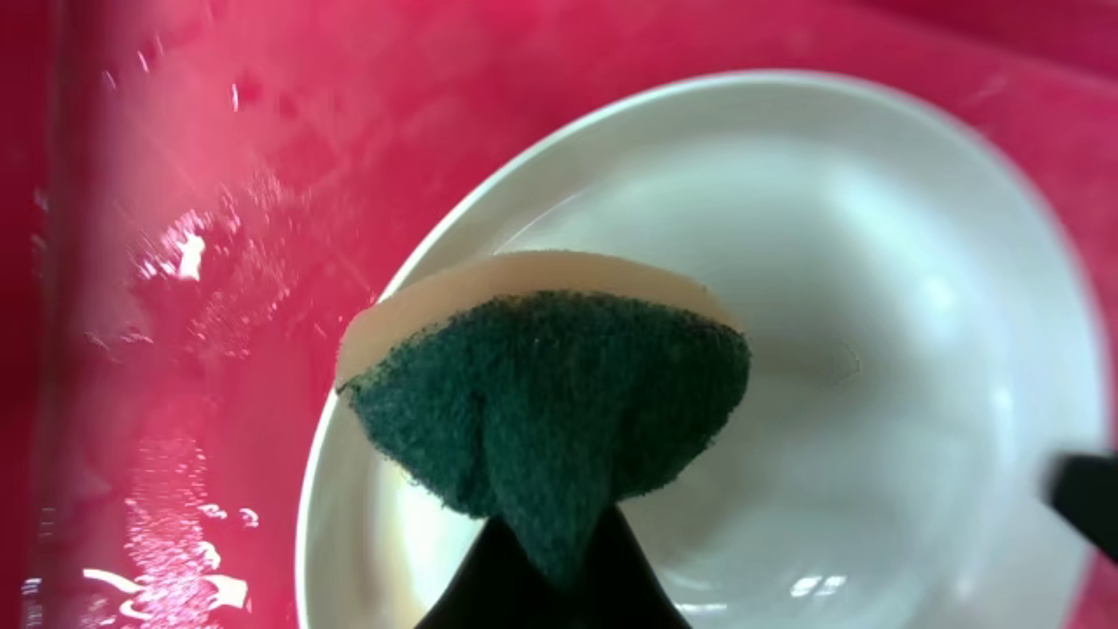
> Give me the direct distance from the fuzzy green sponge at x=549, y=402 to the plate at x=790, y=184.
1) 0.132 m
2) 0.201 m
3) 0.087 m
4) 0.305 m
3) 0.087 m
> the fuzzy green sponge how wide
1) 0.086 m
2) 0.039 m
2) 0.039 m
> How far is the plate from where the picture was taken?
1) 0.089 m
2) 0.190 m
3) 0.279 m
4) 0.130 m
4) 0.130 m
